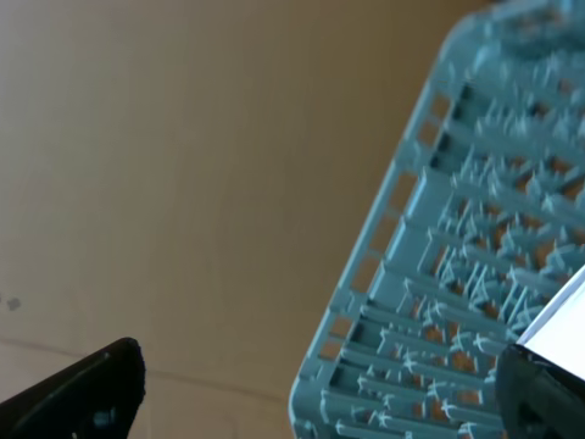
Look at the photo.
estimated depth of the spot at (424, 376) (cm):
39
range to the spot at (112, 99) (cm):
46
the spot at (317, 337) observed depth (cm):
48
